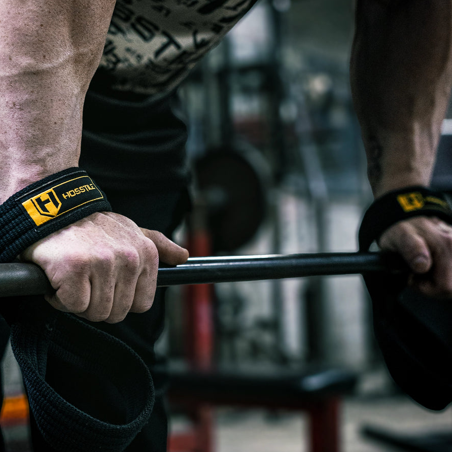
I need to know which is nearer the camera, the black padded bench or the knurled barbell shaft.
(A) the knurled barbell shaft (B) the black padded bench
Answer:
(A)
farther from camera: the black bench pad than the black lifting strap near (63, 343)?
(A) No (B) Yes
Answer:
(B)
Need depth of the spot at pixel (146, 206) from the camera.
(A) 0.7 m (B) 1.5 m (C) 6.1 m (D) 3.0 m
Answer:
(B)
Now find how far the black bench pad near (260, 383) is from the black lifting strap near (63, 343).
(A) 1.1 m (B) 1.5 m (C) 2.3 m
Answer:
(B)
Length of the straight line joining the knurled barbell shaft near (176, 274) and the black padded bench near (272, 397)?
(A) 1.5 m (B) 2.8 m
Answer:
(A)
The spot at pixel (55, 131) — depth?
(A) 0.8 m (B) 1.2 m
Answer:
(B)
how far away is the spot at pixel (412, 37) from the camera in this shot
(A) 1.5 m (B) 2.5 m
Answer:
(A)
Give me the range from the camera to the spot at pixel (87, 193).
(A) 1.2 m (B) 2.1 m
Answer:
(A)
